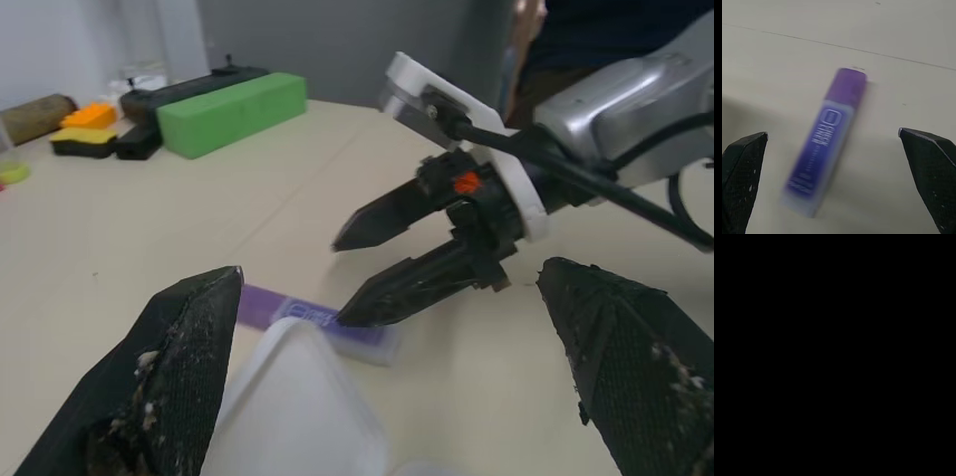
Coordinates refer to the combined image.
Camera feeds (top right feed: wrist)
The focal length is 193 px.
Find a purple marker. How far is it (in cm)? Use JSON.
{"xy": [826, 139], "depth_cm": 13.3}
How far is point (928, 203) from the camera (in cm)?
7.6
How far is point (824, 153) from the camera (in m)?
0.128
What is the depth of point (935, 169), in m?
0.072
